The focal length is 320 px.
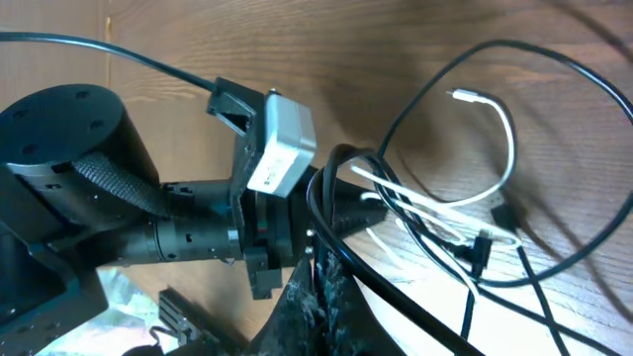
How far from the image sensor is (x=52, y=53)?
0.76 meters

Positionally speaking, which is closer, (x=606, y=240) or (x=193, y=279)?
(x=606, y=240)

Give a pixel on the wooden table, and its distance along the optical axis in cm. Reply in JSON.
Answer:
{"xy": [396, 31], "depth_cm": 30.4}

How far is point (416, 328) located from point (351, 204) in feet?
0.54

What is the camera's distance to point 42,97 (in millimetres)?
163

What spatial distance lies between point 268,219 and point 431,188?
0.535ft

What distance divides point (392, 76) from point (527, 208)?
0.536ft

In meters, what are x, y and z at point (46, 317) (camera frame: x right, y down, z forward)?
(-0.147, 0.078, 0.175)

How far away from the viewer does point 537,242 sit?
23.9cm

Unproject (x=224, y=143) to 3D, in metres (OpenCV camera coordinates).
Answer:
(-0.140, -0.051, 0.501)

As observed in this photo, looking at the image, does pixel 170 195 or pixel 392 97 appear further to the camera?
pixel 392 97

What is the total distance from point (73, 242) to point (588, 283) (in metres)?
0.33

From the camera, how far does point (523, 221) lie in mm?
244

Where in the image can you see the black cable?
[495,44]

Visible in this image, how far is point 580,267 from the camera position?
0.731ft

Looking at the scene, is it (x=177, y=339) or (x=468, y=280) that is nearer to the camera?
(x=468, y=280)

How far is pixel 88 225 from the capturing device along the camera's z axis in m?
0.17

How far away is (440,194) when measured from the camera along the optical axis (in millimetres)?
285

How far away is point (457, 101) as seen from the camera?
10.69 inches
